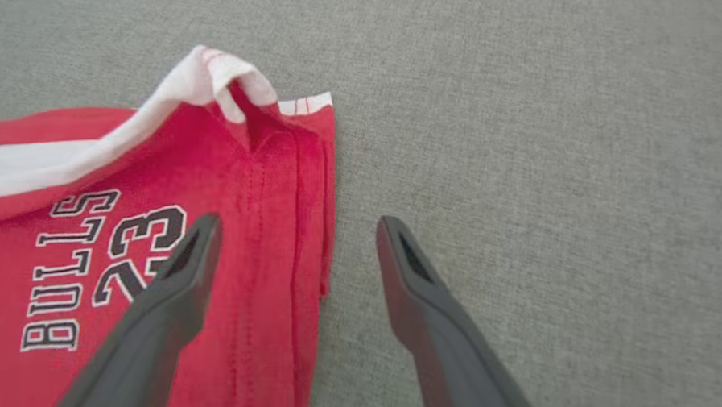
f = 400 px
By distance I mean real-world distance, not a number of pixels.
d(pixel [66, 357], pixel [253, 223]) ... 73 millimeters.
less depth (pixel [656, 114] vs pixel [66, 357]) ... Pixel [66, 357].
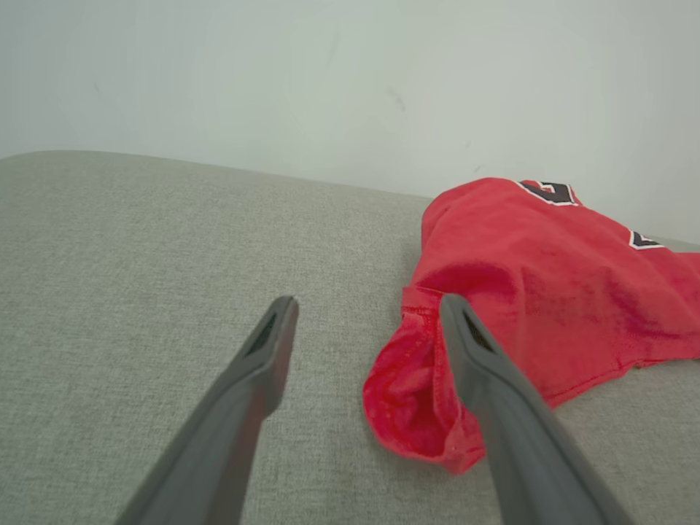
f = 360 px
d(pixel [615, 76], pixel [52, 506]) ... 772 millimeters.
less depth (pixel [340, 216] vs pixel [564, 39]) ... Pixel [340, 216].
